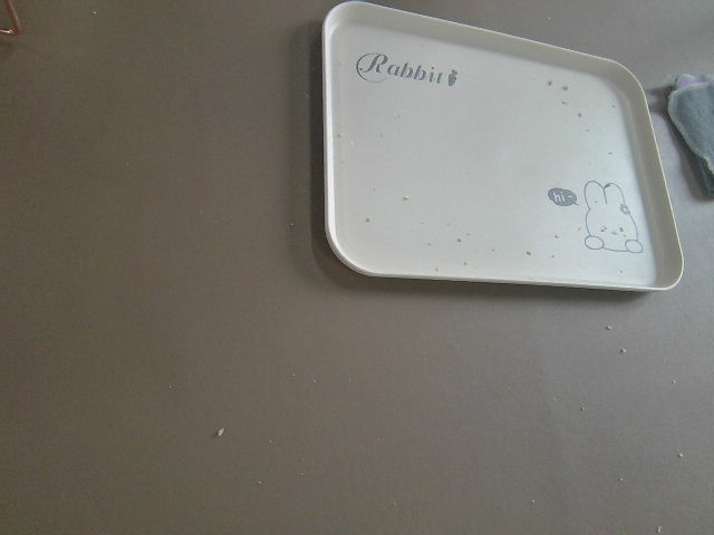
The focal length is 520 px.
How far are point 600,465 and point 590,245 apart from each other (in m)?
0.166

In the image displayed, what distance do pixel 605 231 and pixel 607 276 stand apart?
4.0cm

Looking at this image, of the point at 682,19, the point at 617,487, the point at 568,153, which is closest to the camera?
the point at 617,487

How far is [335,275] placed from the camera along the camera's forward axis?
0.339 m

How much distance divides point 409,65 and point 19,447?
0.361 m

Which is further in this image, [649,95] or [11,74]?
[649,95]

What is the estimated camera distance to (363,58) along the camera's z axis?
15.67 inches

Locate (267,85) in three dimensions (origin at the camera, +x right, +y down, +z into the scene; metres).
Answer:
(-0.063, -0.130, 0.365)

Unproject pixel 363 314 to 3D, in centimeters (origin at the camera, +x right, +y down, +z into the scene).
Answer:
(0.4, 2.9, 33.7)

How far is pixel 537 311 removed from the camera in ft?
1.252

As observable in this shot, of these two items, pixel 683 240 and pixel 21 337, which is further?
pixel 683 240

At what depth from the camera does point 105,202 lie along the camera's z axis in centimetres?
30.6

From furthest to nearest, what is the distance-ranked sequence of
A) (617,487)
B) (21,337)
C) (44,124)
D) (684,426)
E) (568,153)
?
(568,153), (684,426), (617,487), (44,124), (21,337)

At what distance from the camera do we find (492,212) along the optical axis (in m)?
0.394

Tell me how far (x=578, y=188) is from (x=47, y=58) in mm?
396

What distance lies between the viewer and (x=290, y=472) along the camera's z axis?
29.4 cm

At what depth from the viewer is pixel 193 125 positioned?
338 mm

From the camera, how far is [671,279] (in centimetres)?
42.4

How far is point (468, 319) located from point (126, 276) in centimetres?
22.1

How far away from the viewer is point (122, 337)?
28.7cm

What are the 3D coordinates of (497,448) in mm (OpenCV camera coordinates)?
(91, 116, 339)

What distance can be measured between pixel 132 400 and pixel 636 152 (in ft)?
1.487

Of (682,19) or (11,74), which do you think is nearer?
(11,74)
